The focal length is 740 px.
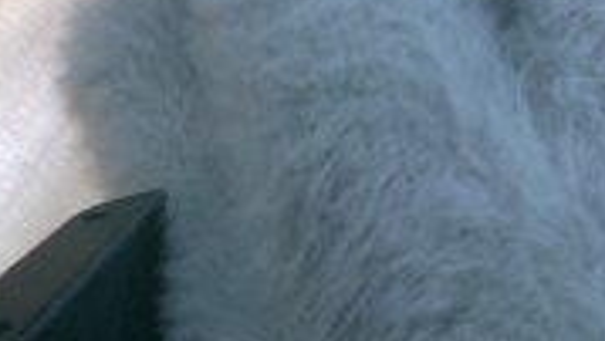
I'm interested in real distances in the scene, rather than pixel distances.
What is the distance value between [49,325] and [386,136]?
0.127 ft

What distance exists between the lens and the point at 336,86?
85mm

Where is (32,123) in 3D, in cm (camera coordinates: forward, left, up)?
(11.5, 3.8, 0.6)

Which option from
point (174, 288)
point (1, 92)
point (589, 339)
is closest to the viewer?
point (589, 339)

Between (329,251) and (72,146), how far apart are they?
0.049m

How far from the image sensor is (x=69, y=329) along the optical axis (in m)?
0.074

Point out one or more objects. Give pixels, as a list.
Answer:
- mitten [495, 180]

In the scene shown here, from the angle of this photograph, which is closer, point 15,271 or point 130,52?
point 15,271

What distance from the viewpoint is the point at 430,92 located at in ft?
0.271

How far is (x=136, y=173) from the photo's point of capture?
103mm

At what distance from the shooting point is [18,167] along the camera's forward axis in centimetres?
11.1

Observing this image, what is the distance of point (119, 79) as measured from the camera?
0.109 m

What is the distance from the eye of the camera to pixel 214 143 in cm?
10.1

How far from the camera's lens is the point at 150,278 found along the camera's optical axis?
92 millimetres

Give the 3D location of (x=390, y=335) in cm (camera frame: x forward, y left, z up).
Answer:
(7.4, -0.9, -1.7)

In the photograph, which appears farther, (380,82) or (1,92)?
(1,92)
